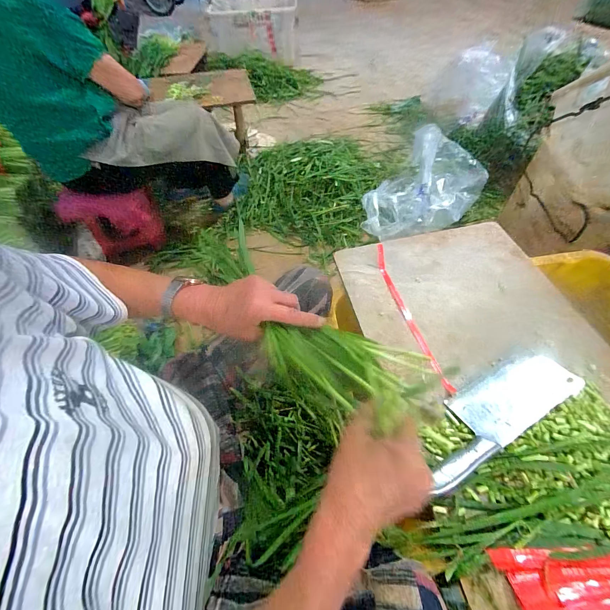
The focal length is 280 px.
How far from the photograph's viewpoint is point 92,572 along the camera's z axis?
6.95 inches

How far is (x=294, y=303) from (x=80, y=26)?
3.121ft

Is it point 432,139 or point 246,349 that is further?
point 432,139

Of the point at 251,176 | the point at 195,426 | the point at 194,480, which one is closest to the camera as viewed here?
the point at 194,480

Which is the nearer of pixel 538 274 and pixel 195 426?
pixel 195 426

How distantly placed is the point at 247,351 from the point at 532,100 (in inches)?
70.89

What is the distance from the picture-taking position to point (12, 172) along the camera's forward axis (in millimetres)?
1029

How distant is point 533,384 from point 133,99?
1256 millimetres

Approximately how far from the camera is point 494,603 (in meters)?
0.324

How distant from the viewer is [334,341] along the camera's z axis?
0.340 m

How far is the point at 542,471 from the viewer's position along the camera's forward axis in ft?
1.256

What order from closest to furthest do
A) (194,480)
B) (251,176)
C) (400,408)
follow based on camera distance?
(400,408) → (194,480) → (251,176)

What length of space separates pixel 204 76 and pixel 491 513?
187.8cm

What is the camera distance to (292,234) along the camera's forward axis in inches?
49.23

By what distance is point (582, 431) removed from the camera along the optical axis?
0.407 meters

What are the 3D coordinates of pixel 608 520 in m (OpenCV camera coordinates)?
(0.381, 0.270, 0.355)

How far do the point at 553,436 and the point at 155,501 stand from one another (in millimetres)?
509

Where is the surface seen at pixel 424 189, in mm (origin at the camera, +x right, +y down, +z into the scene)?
(454, -439, 1077)

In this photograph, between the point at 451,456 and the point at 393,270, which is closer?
the point at 451,456

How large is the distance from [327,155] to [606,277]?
44.33 inches

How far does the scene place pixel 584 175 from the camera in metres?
0.827

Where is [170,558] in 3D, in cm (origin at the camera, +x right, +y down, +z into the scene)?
(-11.2, 21.1, 23.5)

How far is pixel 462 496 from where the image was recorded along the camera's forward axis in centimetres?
39.1
